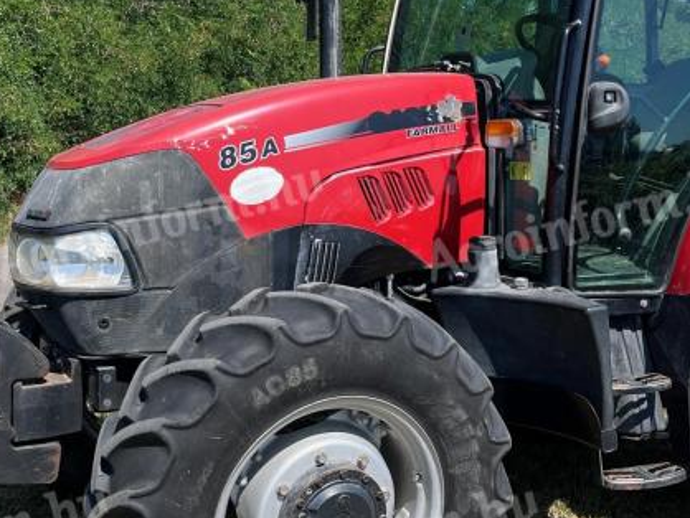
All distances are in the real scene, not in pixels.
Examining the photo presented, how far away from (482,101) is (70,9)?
10.2 m

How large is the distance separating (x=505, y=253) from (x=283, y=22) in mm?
12290

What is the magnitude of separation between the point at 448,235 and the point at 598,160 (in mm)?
561

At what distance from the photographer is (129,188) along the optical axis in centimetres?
287

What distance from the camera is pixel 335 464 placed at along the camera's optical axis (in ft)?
8.83

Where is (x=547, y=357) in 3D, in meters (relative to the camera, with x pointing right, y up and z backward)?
(0.64, -0.31, -3.09)

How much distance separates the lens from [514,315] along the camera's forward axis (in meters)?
3.11

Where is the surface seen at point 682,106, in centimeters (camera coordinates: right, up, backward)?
(119, 54, -341)

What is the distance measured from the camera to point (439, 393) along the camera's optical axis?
270 centimetres

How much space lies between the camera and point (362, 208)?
315 cm

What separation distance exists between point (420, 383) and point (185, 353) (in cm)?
63

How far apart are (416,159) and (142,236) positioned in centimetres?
94

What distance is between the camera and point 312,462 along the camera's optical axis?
2680mm

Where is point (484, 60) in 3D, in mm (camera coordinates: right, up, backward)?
(507, 723, -3543)

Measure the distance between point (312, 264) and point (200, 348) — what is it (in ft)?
2.32

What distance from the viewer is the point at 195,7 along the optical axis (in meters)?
15.2

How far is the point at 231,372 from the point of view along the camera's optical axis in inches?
96.1

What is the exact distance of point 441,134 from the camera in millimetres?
3284
